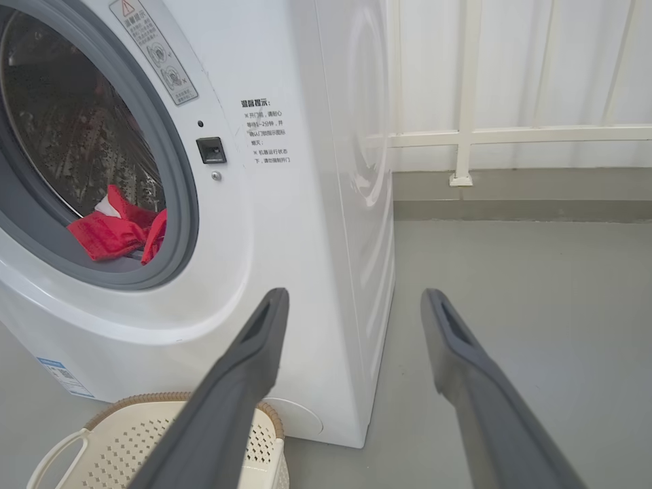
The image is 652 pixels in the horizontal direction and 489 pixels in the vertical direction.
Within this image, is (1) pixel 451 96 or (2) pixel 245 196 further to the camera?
(1) pixel 451 96

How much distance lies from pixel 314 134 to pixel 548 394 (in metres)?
0.517

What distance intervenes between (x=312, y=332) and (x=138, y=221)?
0.299m

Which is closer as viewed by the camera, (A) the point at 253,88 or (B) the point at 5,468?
(A) the point at 253,88

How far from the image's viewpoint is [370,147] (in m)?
0.392

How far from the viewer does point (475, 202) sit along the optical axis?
820mm

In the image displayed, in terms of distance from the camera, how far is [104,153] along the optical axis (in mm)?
561

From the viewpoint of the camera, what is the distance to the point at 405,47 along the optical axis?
763 mm

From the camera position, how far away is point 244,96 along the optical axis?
22.0cm

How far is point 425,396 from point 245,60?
0.506 m

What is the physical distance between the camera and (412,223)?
89.4 cm

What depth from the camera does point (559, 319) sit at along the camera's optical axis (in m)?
0.580

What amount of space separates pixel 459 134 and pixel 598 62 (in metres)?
0.337

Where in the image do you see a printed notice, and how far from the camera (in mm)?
(265,132), 230 mm

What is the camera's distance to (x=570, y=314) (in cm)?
58.5

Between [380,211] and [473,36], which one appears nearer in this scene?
[380,211]

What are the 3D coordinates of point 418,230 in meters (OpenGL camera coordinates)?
(0.243, 0.035, -0.868)

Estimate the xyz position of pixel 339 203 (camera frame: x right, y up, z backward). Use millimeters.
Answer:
(12, 36, -291)
